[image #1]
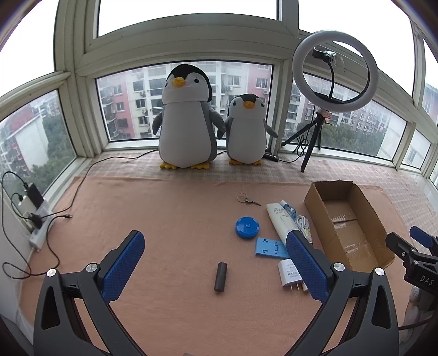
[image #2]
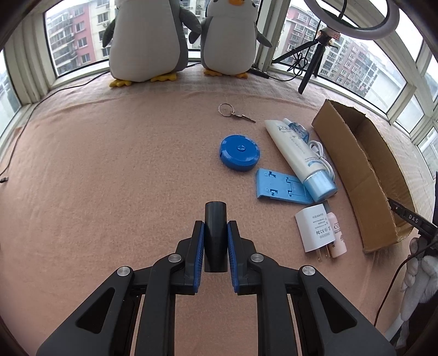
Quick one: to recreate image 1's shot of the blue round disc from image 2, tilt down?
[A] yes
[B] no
B

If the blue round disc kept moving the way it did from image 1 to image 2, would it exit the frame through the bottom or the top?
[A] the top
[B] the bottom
A

